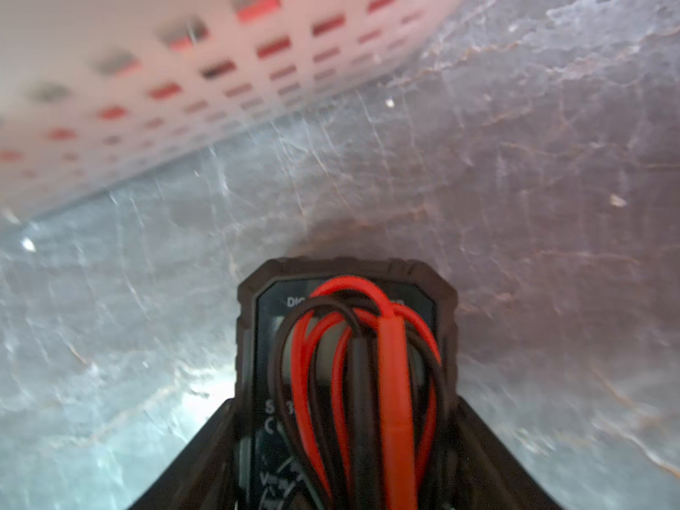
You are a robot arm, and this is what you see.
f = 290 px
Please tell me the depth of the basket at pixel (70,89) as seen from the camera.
It's about 0.052 meters away.
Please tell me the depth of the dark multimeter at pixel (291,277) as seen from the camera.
It's about 0.084 meters away.
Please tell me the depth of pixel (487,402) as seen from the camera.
It's about 0.110 meters away.
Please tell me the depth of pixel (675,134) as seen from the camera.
It's about 0.107 meters away.
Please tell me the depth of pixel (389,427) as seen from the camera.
It's about 0.067 meters away.
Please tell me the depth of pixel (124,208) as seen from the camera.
It's about 0.112 meters away.
